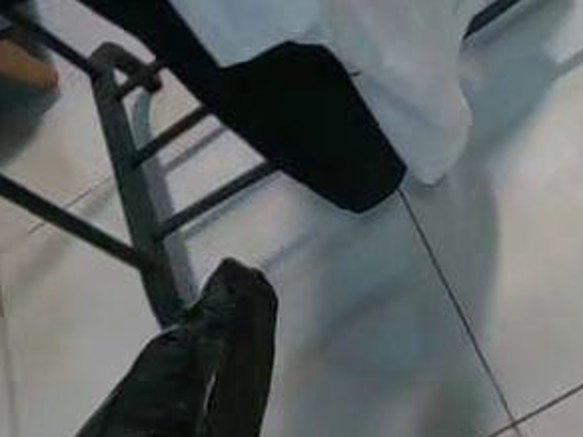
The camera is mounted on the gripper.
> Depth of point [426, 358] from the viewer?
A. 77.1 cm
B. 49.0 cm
A
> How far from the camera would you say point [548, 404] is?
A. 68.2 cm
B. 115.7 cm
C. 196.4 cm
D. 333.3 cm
A
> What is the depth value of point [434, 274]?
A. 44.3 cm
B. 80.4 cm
B
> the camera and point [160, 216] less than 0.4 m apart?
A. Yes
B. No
B
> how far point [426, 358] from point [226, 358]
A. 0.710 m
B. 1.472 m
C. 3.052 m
A
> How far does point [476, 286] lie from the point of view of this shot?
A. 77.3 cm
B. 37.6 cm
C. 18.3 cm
A
